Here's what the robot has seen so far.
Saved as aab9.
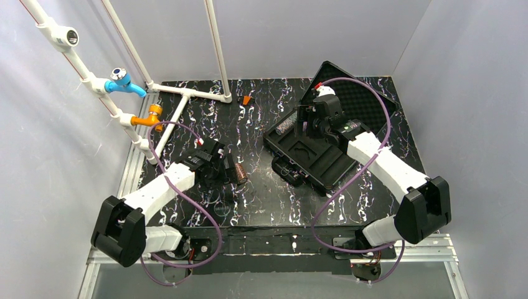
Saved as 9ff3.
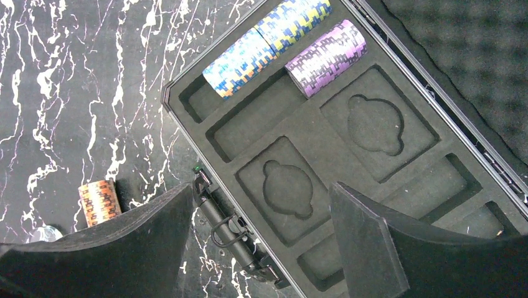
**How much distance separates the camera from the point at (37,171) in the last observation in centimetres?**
About 39.3 centimetres.

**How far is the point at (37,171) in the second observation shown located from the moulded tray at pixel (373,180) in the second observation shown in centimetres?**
About 45.8 centimetres.

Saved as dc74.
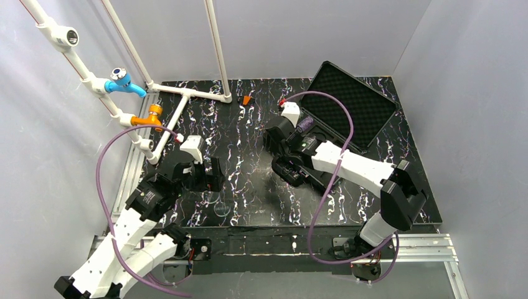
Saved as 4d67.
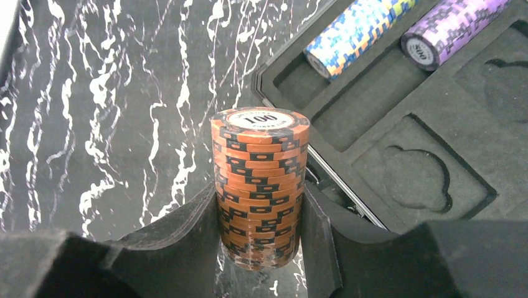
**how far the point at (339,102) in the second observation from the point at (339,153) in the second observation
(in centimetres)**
About 5.1 centimetres.

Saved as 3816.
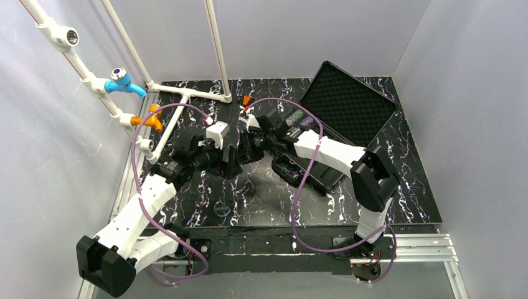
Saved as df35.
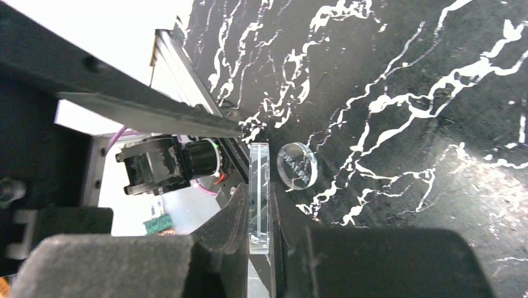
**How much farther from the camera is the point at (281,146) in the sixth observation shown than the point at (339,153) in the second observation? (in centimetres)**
9.6 centimetres.

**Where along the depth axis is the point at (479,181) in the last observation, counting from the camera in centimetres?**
About 19.4 centimetres.

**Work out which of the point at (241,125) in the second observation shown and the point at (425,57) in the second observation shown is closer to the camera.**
The point at (425,57) in the second observation shown.

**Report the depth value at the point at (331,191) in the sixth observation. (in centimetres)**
About 29.8 centimetres.

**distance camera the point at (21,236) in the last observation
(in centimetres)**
About 12.1 centimetres.

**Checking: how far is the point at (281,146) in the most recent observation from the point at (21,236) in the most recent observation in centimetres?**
About 26.6 centimetres.

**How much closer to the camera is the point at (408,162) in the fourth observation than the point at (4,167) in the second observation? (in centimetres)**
16.8 centimetres.

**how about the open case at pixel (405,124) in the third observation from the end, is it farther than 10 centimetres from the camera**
Yes.

